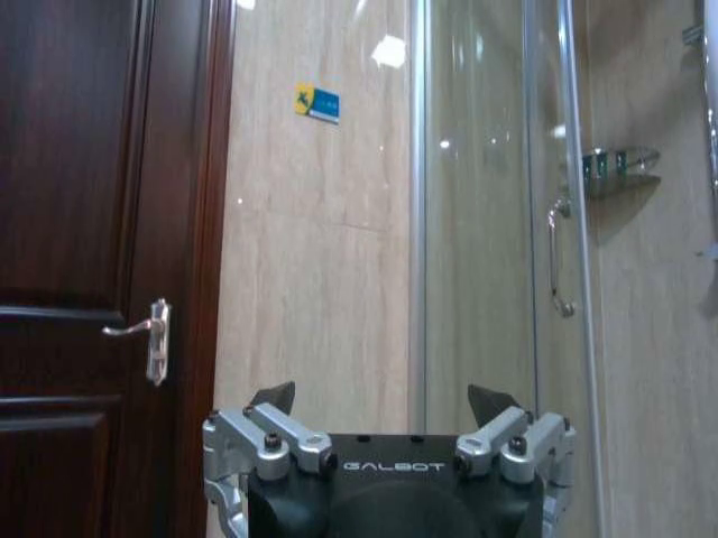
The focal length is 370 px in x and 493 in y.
how far away is the dark wooden door near 91,257 from the camera in this shot
A rough figure will do. 823 mm.
how far away is the point at 668,421 from the camera in this shot
A rough figure will do. 1190 mm.
how far away is the point at 484,270 from the camera in this shot
A rough figure will do. 834 mm.
how far away is the point at 33,47 from the camera in this shot
A rough figure will do. 812 mm.
how far away is the point at 407,21 from the camera in this shot
A rough figure will do. 1133 mm.
